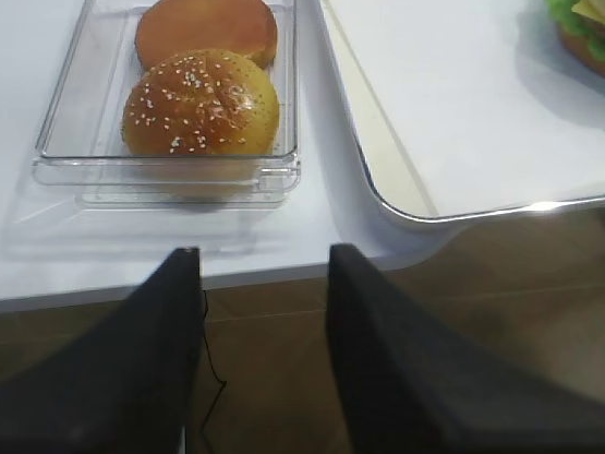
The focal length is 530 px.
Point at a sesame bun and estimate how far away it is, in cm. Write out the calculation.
Pixel: (198, 103)
Endpoints: (126, 102), (278, 102)
Apparent size = 278 - 126 = 152 px
Real size: about 8.7 cm
Distance from the camera = focal length * real size / apparent size = 530 * 8.7 / 152 = 30.3 cm
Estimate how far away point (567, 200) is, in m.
0.274
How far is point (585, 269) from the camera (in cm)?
109.3
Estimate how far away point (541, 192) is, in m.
0.295
